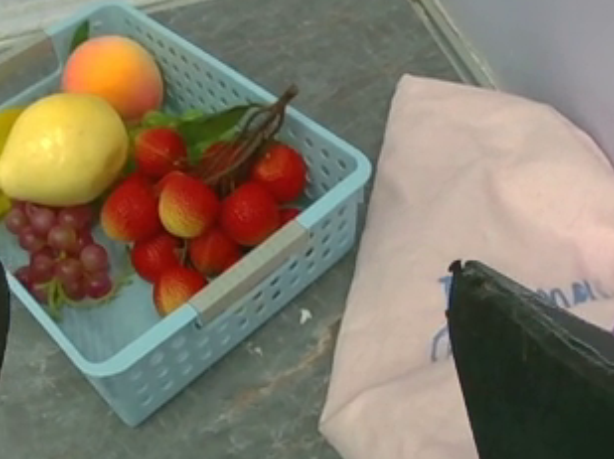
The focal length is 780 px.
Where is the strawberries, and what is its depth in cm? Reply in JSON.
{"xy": [195, 209], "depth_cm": 47.1}
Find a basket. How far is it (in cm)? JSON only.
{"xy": [297, 251], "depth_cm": 46.6}
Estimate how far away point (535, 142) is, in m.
0.528
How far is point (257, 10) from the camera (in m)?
0.736
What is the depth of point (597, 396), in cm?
8.9
